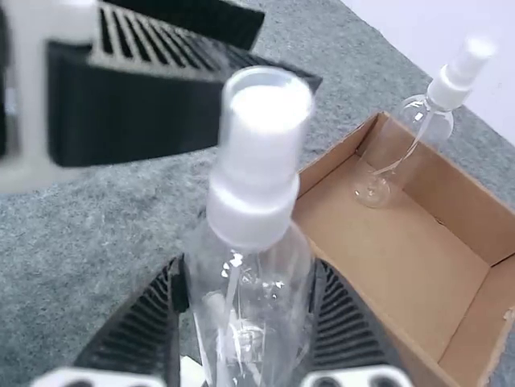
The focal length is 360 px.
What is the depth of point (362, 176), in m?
0.31
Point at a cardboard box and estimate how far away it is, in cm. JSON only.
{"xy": [430, 258], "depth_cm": 29.7}
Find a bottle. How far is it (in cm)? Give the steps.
Position in the image: (394, 156)
Opposite edges: (402, 101), (445, 139)
Apparent size = √((445 - 402)² + (139 - 101)²) = 57 px
Actual size ≈ 3.9 cm
Distance from the camera = focal length × actual size / apparent size = 360 × 3.9 / 57 = 24.6 cm
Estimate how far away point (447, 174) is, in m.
0.29
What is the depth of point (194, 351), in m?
0.22
